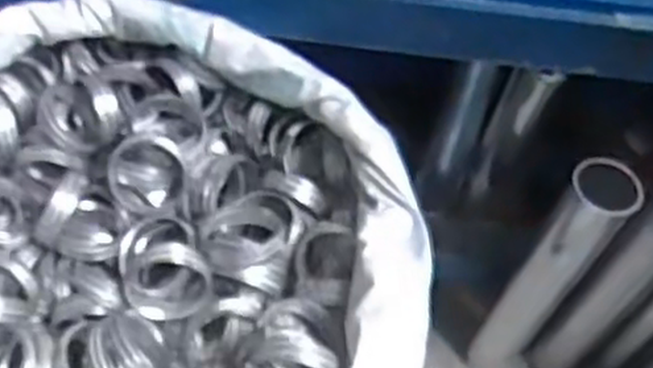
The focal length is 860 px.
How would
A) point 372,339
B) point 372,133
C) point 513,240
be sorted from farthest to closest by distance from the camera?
point 513,240
point 372,133
point 372,339

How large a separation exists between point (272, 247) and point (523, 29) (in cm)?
24.4

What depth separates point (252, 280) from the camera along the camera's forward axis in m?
0.57

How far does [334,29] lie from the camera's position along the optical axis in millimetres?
669

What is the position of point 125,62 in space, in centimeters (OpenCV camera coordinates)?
(-15.8, -9.6, 66.5)

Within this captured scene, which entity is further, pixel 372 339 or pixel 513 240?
pixel 513 240

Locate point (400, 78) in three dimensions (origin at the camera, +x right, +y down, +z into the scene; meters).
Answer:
(0.077, -0.113, 0.935)

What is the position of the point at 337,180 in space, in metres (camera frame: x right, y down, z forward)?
(0.006, -0.003, 0.619)

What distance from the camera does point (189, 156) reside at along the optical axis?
1.995ft

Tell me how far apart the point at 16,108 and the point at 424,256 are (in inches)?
12.98

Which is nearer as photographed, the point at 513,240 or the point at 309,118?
the point at 309,118

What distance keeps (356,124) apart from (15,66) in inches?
11.38

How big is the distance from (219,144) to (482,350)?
0.50 m

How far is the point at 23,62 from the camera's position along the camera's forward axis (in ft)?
2.18

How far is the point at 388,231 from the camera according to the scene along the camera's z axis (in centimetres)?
55.0

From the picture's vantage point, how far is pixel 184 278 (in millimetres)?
593

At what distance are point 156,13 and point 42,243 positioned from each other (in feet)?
0.63

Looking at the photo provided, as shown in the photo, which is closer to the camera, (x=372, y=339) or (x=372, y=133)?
(x=372, y=339)

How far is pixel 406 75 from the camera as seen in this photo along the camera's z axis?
931 mm

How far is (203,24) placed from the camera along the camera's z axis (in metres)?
0.62

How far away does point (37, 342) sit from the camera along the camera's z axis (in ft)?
1.85

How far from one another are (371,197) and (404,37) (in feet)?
0.52

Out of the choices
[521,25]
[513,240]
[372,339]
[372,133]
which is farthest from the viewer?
[513,240]
